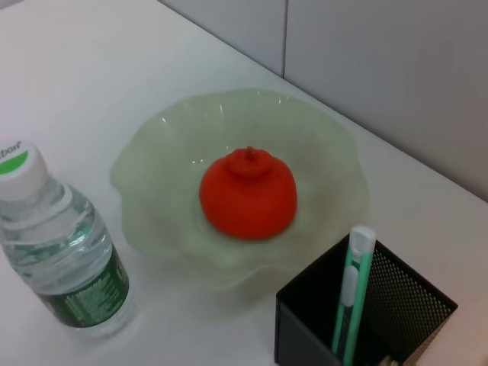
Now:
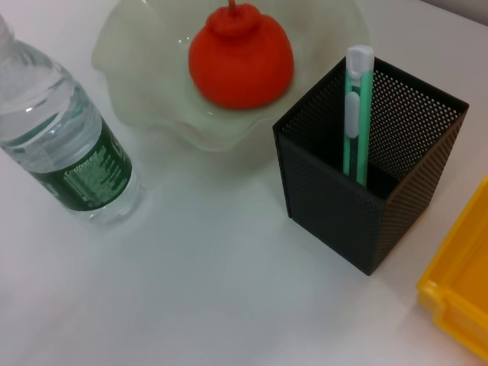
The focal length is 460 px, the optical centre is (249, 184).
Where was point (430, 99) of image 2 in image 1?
[423, 289]
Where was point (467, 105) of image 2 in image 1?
[456, 306]
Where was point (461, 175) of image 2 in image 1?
[444, 345]
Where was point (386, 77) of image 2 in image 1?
[384, 258]
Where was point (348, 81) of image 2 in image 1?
[349, 256]
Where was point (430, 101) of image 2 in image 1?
[422, 290]
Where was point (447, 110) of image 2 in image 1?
[438, 302]
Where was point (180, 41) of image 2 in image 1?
[194, 162]
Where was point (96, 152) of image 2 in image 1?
[100, 279]
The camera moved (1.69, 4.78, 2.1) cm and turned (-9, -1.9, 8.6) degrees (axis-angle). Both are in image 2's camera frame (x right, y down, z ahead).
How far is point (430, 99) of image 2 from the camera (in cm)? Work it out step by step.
Same point in image 1: (423, 289)
Lens distortion: small
Without the rotation = (423, 289) rotated by (9, 1.9, -8.6) degrees = (446, 188)
Shift in y = 188 - 99 = 89 px
Pixels from centre = 188 - 184 = 4 px
Depth = (focal length * move down - pixels from centre * move ahead) / shift = (460 * 4.78 - 4 * 2.1) / 89 = (2198.8 - 8.4) / 89 = 2190.4 / 89 = 24.6 cm
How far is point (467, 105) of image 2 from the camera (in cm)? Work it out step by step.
Same point in image 1: (456, 306)
Lens distortion: small
Without the rotation = (456, 306) rotated by (9, 1.9, -8.6) degrees = (480, 200)
Shift in y = 200 - 105 = 95 px
Pixels from centre = 200 - 184 = 16 px
Depth = (focal length * move down - pixels from centre * move ahead) / shift = (460 * 4.78 - 16 * 2.1) / 95 = (2198.8 - 33.6) / 95 = 2165.2 / 95 = 22.8 cm
